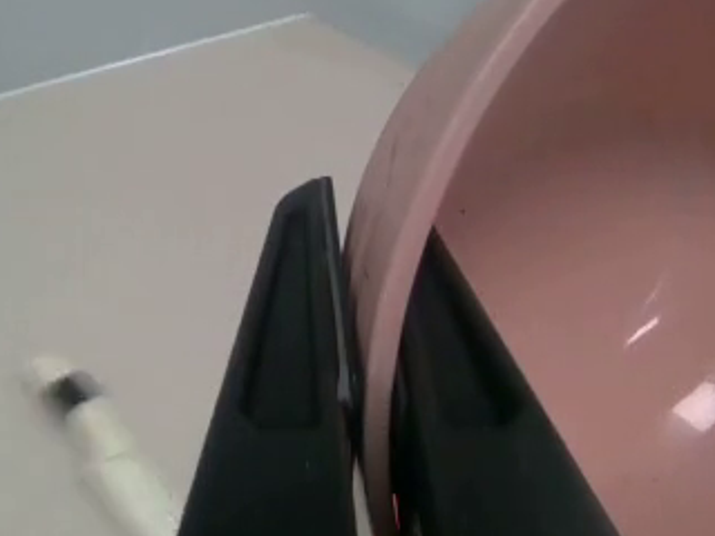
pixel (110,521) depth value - 406 mm.
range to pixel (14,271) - 544 mm.
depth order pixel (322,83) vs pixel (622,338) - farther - Pixel (322,83).
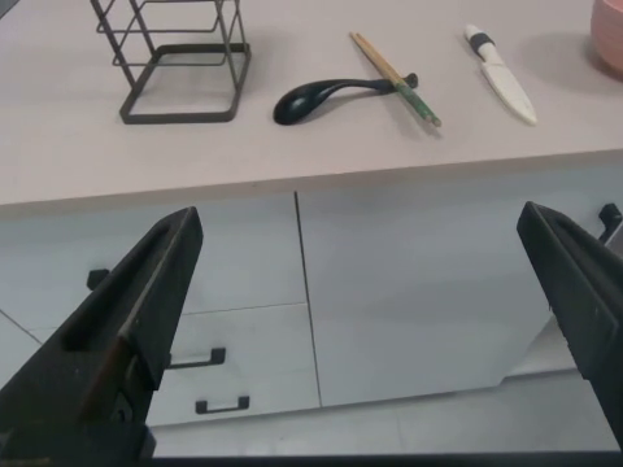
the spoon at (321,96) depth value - 434 mm.
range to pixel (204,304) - 567 mm.
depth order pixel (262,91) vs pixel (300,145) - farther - Pixel (262,91).
